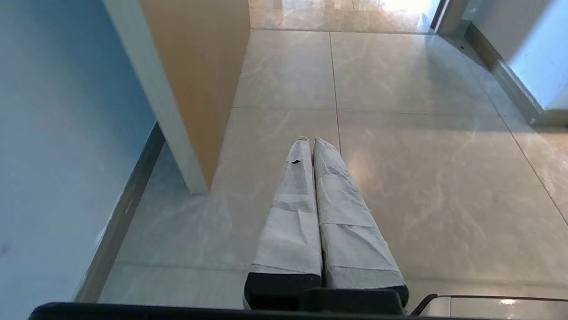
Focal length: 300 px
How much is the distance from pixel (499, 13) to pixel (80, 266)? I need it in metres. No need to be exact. 1.73 metres
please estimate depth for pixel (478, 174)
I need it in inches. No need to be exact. 36 inches
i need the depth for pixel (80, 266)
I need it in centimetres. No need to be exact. 64 centimetres
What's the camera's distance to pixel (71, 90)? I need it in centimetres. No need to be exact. 59 centimetres
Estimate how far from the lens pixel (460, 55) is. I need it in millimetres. 1365 millimetres
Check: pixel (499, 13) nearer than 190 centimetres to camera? yes
